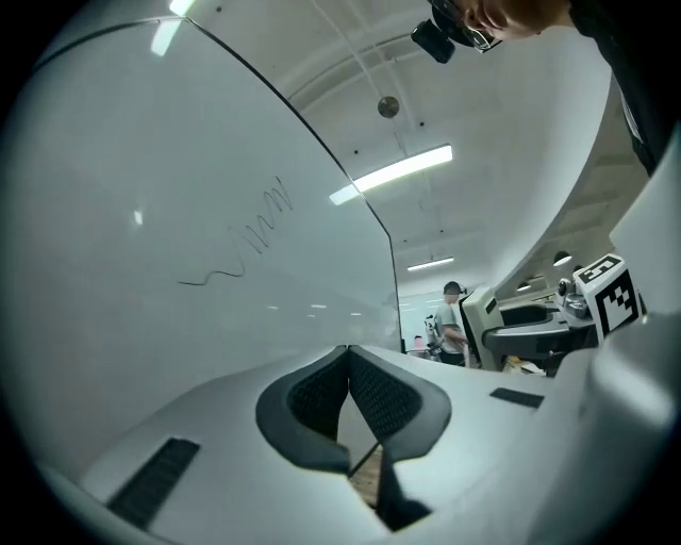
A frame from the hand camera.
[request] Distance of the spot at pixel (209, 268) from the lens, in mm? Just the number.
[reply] 142
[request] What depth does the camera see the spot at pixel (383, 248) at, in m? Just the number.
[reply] 0.759
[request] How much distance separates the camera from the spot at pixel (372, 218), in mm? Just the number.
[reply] 734
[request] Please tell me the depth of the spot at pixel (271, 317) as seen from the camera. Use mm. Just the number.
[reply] 196
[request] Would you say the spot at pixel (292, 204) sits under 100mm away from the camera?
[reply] no
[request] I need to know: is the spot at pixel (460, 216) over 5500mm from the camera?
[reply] no
